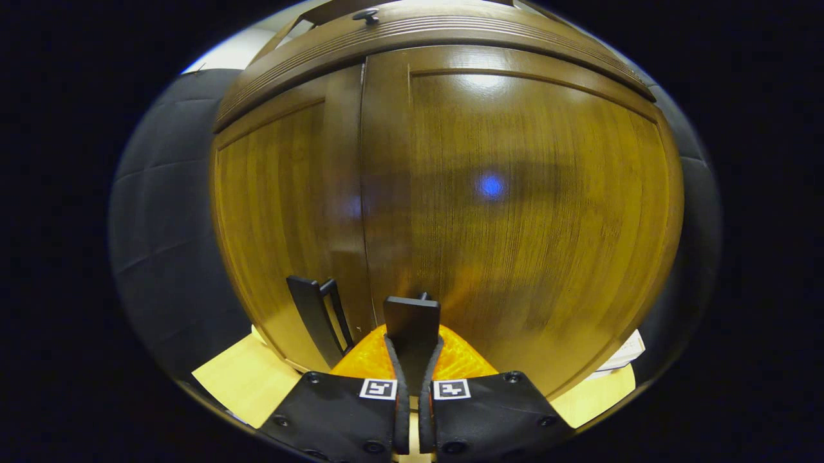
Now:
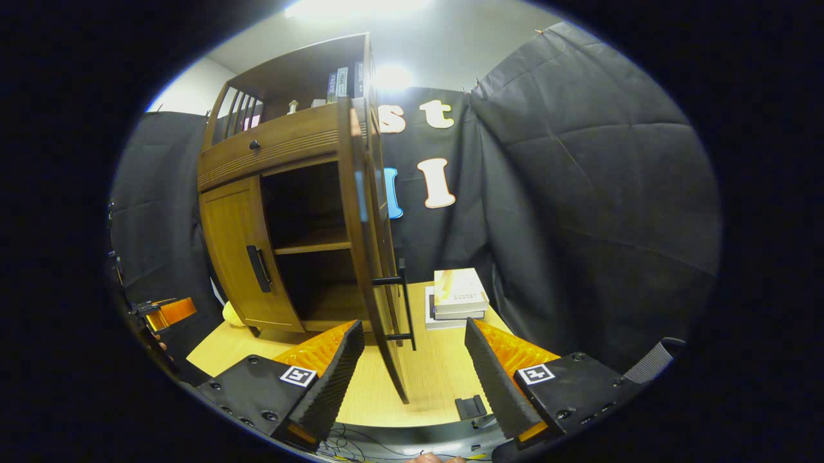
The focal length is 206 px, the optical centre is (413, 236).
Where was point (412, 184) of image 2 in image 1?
hidden
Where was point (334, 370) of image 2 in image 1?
on the gripper
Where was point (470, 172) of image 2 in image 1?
hidden
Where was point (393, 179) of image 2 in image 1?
hidden
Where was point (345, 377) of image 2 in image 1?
on the gripper
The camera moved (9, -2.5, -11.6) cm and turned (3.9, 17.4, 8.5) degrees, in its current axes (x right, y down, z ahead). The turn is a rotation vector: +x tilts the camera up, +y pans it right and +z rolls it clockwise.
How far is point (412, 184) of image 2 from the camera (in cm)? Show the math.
In image 1: hidden, so can't triangulate
Depth: about 95.3 cm
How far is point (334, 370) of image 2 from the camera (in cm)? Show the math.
In image 1: it moves with the camera, so can't triangulate
Depth: about 7.7 cm
